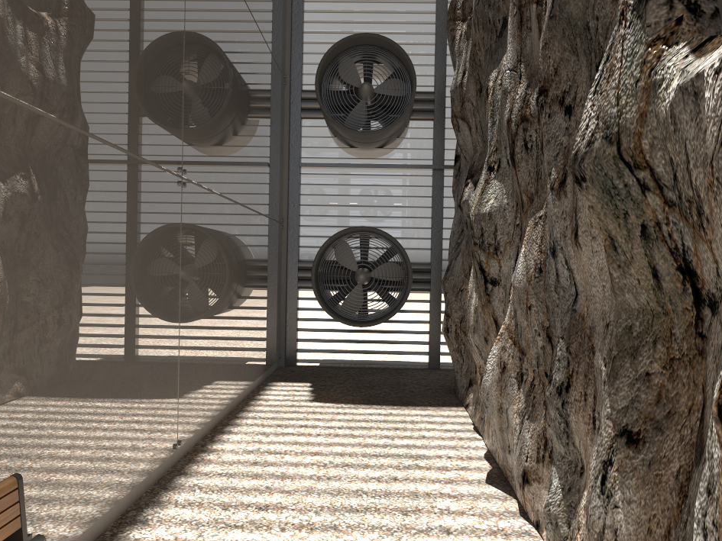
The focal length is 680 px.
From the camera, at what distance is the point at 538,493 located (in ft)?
15.1

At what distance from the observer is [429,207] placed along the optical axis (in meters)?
11.9

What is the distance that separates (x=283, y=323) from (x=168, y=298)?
253 inches

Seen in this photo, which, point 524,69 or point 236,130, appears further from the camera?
point 236,130

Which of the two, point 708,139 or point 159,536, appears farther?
point 159,536

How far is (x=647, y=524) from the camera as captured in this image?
106 inches

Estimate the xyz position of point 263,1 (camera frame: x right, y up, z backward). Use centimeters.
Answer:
(-139, 384, -968)

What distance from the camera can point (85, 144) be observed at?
4.01m

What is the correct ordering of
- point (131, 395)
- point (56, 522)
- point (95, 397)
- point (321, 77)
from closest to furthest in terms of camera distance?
point (56, 522), point (95, 397), point (131, 395), point (321, 77)

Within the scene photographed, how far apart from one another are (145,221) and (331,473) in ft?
8.56

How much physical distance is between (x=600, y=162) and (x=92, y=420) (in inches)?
129

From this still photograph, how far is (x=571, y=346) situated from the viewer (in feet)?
13.2

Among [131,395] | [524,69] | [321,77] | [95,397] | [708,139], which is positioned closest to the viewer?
[708,139]

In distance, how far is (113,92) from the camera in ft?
14.4

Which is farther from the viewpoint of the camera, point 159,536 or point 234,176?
point 234,176

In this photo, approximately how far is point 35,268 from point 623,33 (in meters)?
2.98

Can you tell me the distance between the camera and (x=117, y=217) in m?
4.50

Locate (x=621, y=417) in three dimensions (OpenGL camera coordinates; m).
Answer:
(1.15, -0.65, -2.99)

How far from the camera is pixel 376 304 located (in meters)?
12.2

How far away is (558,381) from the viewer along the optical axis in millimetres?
4167

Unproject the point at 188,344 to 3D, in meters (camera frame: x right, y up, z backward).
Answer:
(-1.59, -0.68, -6.22)

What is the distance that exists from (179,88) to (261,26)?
4244 mm

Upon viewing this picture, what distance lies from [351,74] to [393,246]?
2.97 m
